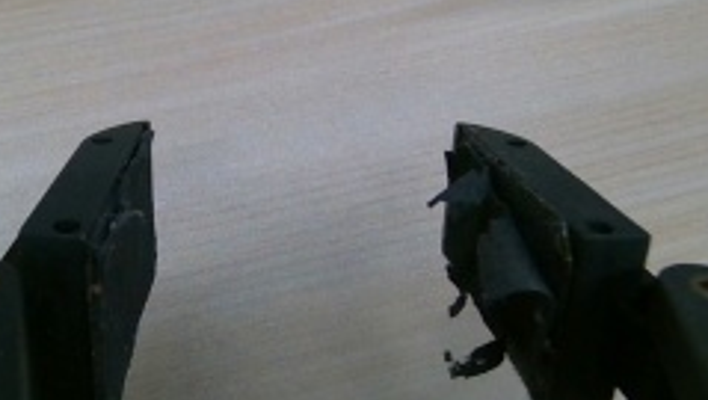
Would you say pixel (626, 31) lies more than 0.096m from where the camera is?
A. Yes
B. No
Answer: A
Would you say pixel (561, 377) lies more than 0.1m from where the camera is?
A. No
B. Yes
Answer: A
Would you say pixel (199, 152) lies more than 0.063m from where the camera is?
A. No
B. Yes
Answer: B
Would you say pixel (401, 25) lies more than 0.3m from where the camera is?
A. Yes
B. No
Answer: B
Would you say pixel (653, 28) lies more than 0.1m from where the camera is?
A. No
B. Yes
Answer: B
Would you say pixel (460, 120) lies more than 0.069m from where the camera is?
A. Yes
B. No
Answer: A
